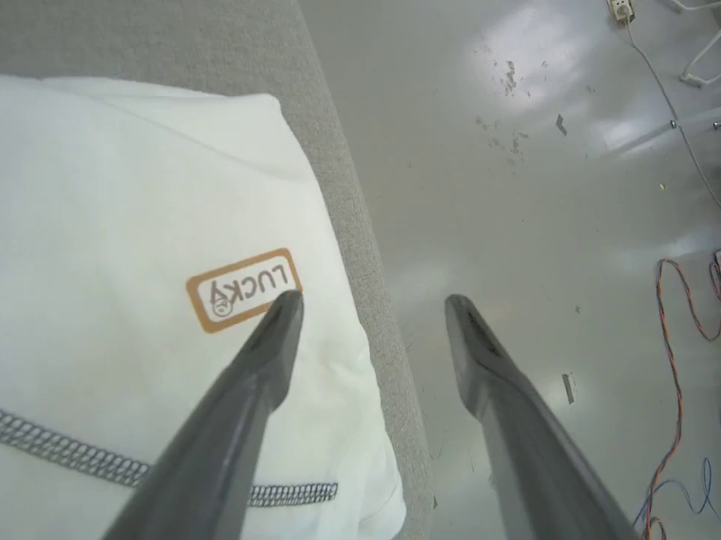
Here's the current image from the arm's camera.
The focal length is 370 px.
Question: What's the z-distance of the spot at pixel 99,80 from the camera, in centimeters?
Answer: around 14.4 centimeters

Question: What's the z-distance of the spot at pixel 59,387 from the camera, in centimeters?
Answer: around 10.7 centimeters

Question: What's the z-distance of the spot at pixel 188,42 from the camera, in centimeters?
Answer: around 16.9 centimeters

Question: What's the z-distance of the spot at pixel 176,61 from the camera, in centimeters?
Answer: around 16.4 centimeters

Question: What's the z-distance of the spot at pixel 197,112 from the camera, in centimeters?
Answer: around 15.2 centimeters

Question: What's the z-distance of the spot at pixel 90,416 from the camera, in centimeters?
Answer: around 11.1 centimeters

